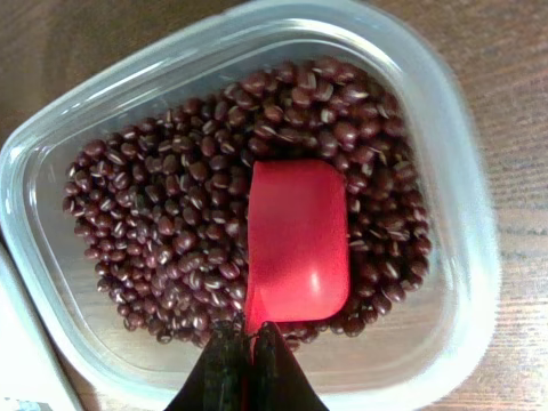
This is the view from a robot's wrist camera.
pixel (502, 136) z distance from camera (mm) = 140
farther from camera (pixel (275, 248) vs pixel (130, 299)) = pixel (130, 299)
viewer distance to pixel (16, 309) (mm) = 253
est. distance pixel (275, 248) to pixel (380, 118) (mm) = 50
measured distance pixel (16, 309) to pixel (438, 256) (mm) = 277
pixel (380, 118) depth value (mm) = 112
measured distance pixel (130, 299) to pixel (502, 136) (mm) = 162
